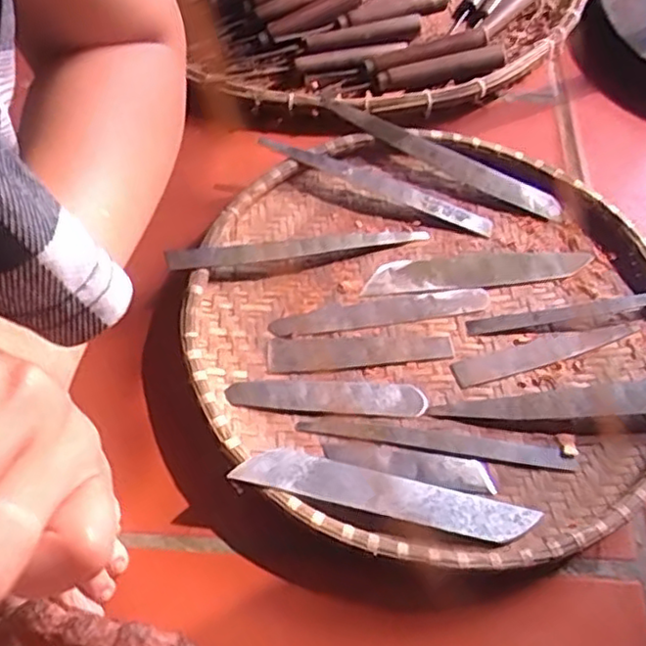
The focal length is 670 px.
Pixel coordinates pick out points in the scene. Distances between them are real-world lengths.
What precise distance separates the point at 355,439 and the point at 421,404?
51 mm

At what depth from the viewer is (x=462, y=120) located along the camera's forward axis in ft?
2.008

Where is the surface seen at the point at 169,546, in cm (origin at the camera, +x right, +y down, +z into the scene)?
(-9.2, 13.4, 40.4)

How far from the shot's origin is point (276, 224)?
1.707ft

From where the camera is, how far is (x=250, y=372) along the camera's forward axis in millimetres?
456

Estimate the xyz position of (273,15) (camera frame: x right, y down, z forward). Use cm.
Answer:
(-4.5, -27.8, 60.7)

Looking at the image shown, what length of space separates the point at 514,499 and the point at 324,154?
0.946 feet

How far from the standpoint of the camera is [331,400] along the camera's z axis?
446 mm

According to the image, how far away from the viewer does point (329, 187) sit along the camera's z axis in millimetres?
536

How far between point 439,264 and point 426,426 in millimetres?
129

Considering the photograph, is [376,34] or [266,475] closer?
[266,475]

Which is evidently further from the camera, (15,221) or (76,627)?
(76,627)

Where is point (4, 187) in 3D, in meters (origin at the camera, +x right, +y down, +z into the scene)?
(-0.071, -0.030, 0.149)

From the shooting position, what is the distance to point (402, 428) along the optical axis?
443 mm

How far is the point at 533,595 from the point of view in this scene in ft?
1.288

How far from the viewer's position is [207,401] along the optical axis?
16.54 inches

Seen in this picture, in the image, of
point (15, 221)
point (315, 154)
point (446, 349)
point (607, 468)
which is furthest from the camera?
point (315, 154)

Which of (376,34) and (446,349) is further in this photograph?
(376,34)

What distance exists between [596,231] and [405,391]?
0.202 meters

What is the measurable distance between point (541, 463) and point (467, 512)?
0.066 metres

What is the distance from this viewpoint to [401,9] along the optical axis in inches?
23.78

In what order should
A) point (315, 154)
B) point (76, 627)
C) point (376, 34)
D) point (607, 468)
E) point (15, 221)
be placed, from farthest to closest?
point (376, 34)
point (315, 154)
point (607, 468)
point (76, 627)
point (15, 221)

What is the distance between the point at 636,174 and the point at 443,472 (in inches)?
12.12
